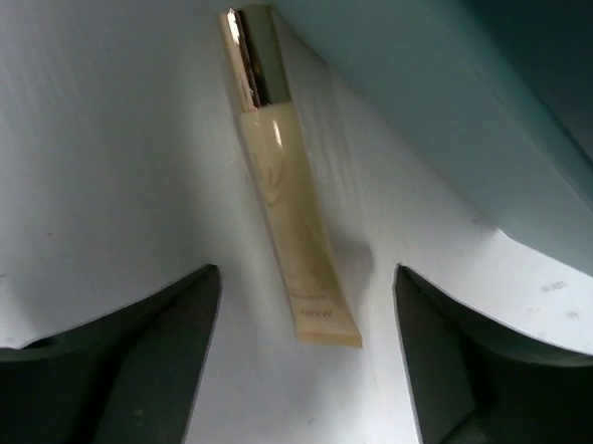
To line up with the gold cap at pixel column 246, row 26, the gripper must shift left.
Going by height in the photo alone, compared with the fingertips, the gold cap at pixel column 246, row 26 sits higher.
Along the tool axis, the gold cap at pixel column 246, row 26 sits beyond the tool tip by 2 in.
